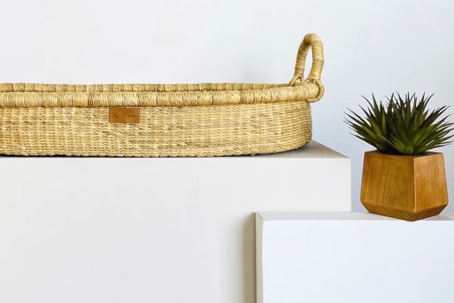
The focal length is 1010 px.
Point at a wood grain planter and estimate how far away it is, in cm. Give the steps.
Location: (403, 185)
Endpoints: (361, 182), (446, 188)
Apparent size = √((446 − 361)² + (188 − 182)²) = 85 px
Actual size ≈ 16.6 cm
Depth = focal length × actual size ÷ apparent size = 1010 × 16.6 ÷ 85 = 197.2 cm
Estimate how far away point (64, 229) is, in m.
2.041
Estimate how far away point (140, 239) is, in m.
2.039
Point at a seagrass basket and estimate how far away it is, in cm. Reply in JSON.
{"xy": [126, 115], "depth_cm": 204.6}
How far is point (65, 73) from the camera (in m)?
2.489
